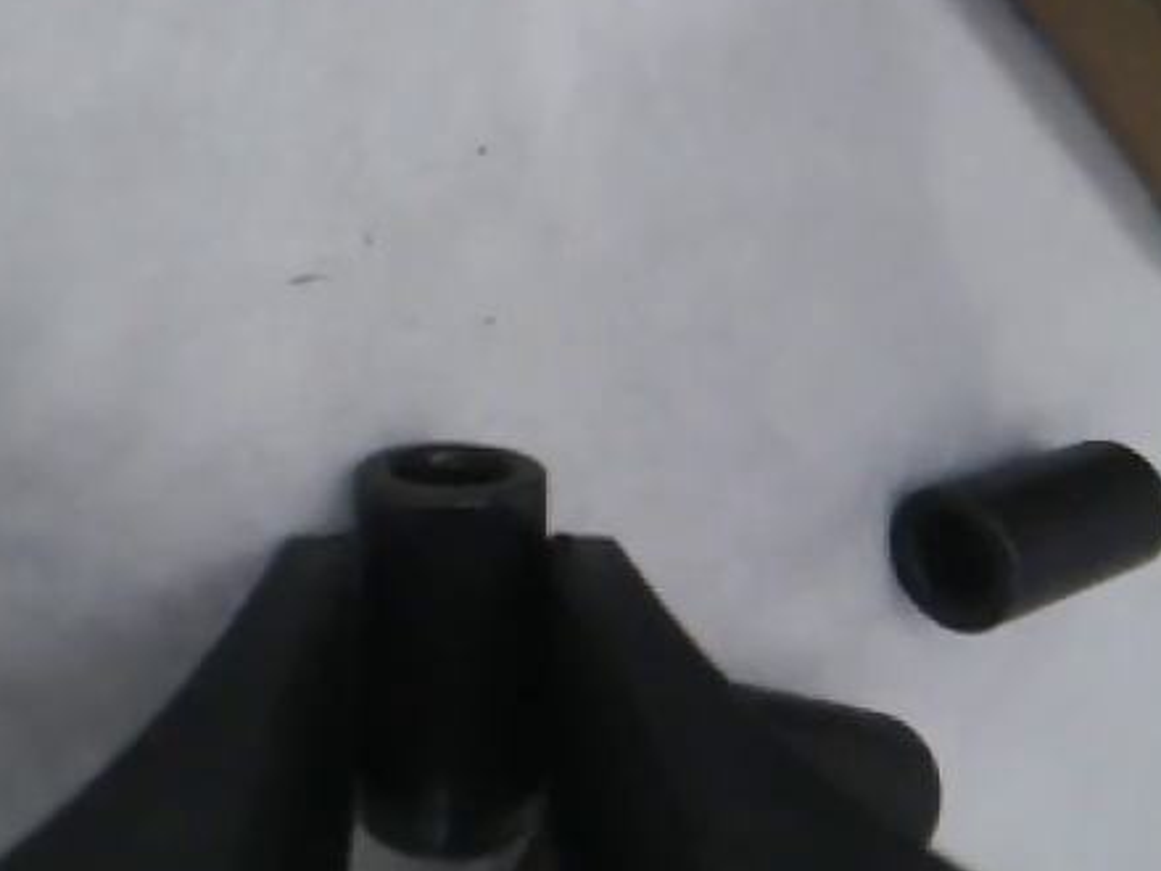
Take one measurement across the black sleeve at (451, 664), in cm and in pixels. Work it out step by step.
True size ≈ 3.5 cm
Endpoints: (451, 444), (451, 859)
Apparent size = 859 - 444 = 415 px
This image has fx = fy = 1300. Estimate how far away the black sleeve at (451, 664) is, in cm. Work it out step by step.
Distance = focal length * true size / apparent size = 1300 * 3.5 / 415 = 11.0 cm
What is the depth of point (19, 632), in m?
0.109
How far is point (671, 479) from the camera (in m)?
0.145
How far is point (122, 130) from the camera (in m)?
0.109
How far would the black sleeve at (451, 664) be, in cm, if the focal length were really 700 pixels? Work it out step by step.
Distance = focal length * true size / apparent size = 700 * 3.5 / 415 = 5.9 cm
